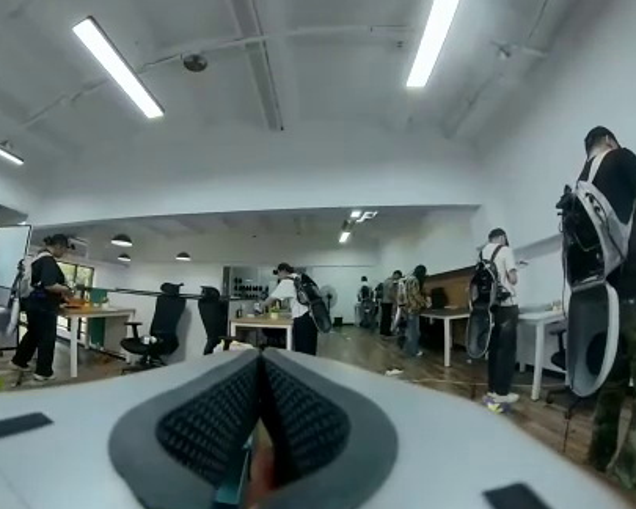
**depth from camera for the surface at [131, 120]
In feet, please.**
Maybe 9 feet.

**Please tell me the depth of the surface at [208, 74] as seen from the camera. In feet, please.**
Somewhere near 7 feet.

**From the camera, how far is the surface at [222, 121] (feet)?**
Its depth is about 10 feet.

